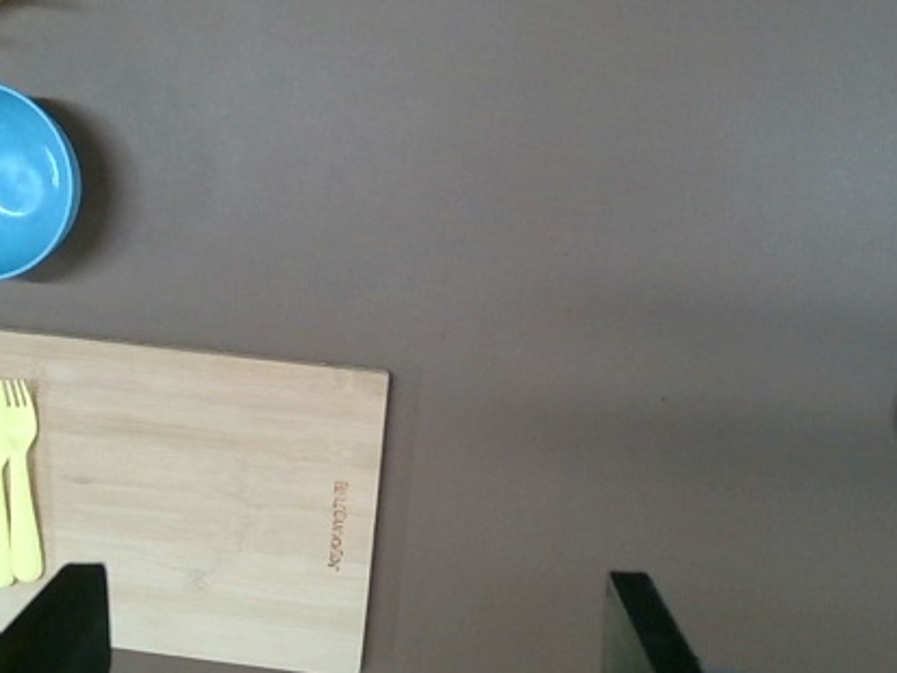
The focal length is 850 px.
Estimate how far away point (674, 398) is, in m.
0.617
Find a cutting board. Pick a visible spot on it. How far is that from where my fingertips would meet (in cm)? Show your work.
Where the fingertips would meet: pixel (357, 618), depth ≈ 16.4 cm
Cutting board: pixel (203, 474), depth ≈ 62.8 cm
Forward = object depth - fingertip depth = 62.8 - 16.4 = 46.4 cm
Right of the fingertips ≈ -14.5 cm
Down from the fingertips ≈ 6.8 cm
Straight-line distance = √(forward² + right² + down²) = √(46.4² + (-14.5)² + 6.8²) = 49.1 cm
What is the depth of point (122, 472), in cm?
63.0
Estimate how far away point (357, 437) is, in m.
0.619
